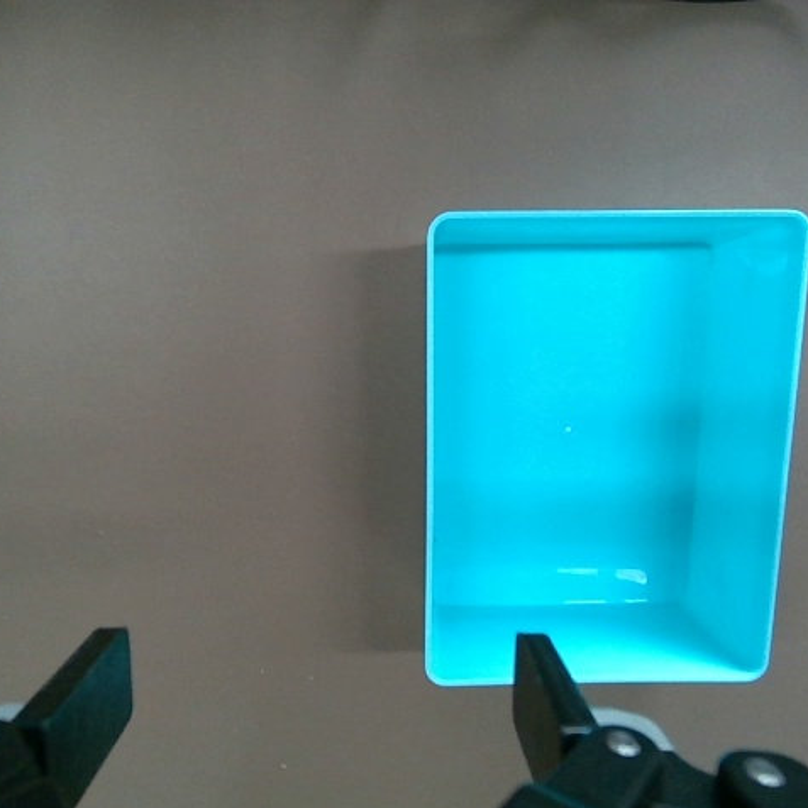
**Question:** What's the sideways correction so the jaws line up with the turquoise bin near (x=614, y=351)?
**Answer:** right 8.1 in

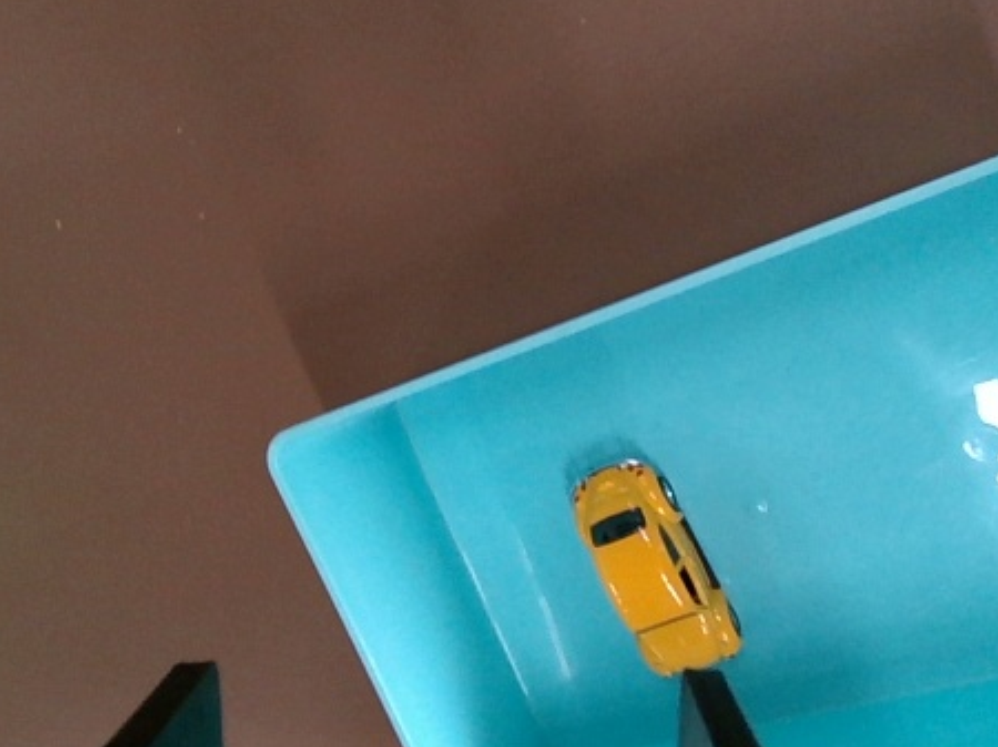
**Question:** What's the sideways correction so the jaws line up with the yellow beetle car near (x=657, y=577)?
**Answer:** right 3.0 in

